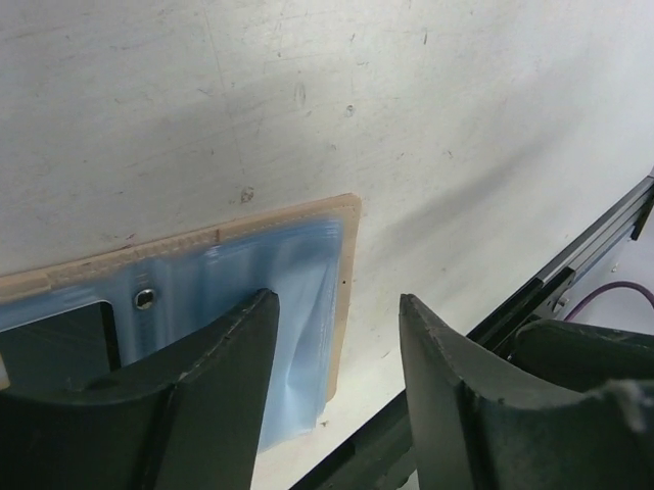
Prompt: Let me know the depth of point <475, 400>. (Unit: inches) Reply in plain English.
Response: The estimated depth of point <475, 400> from the camera is 2.4 in.

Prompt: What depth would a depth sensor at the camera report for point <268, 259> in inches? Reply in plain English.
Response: Point <268, 259> has a depth from the camera of 5.7 in.

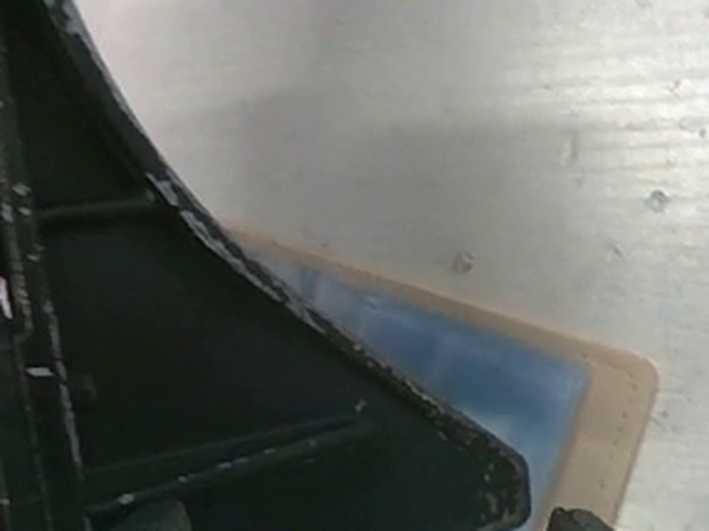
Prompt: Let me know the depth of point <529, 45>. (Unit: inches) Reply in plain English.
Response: The estimated depth of point <529, 45> from the camera is 8.9 in.

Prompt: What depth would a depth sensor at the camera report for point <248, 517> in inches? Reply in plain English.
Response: Point <248, 517> has a depth from the camera of 6.3 in.

